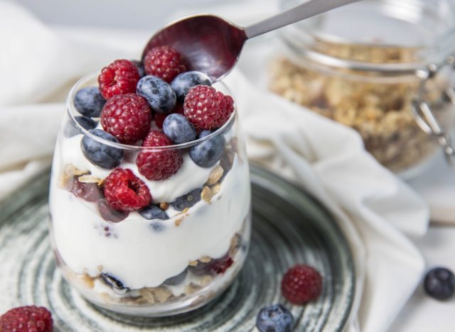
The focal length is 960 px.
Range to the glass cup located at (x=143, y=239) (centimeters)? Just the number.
38.4
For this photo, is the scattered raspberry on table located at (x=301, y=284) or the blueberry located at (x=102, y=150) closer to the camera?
blueberry
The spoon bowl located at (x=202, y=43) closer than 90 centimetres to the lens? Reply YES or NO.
YES.
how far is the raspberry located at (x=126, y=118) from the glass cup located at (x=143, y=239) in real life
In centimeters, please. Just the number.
5.0
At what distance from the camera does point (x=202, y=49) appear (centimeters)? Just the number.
44.0
